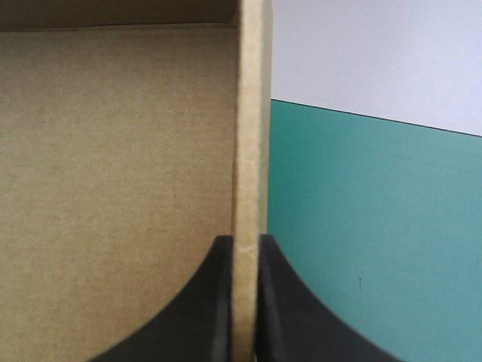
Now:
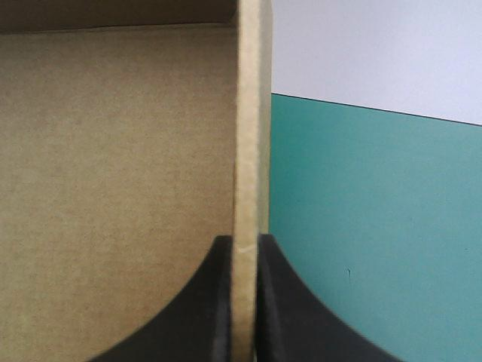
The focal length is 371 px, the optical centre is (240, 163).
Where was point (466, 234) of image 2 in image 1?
[477, 246]
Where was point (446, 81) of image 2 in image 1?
[459, 94]
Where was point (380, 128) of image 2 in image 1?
[393, 139]
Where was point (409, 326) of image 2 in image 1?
[419, 335]
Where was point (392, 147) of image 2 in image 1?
[405, 158]
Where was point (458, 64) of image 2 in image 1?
[471, 77]
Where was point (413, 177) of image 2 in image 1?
[425, 188]
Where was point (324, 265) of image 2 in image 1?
[335, 273]
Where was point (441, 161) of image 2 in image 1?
[453, 172]
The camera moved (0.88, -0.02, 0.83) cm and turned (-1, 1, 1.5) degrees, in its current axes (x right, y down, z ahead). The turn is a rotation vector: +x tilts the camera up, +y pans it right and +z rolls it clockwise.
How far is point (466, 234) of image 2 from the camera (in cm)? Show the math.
Same point in image 1: (477, 246)
Lens distortion: small
With the camera's turn undone = (477, 246) rotated by (1, -1, -1.5) degrees = (469, 232)
Parallax in x = 469 - 466 = 3 px, too small to triangulate
Depth by eye ≈ 37.9 cm
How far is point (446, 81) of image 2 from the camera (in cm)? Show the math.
Same point in image 1: (459, 94)
Lens distortion: small
With the camera's turn undone = (459, 94) rotated by (1, -1, -1.5) degrees = (449, 82)
Parallax in x = 449 - 446 = 3 px, too small to triangulate
Depth by eye ≈ 46.9 cm
